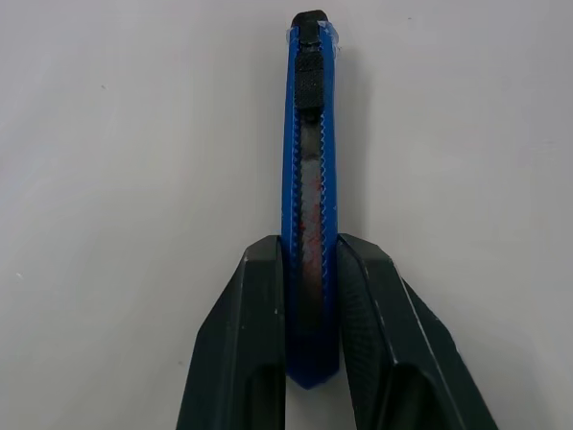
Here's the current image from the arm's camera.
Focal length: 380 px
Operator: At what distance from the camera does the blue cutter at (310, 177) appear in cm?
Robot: 10 cm
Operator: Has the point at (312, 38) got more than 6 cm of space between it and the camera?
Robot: yes
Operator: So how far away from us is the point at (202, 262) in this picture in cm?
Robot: 11 cm
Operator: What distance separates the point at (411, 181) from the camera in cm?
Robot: 11 cm
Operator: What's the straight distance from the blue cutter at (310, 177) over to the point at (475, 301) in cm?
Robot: 5 cm
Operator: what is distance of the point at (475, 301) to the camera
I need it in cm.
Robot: 9 cm
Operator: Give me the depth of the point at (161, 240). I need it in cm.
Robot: 11 cm
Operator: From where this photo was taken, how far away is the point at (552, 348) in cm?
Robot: 9 cm
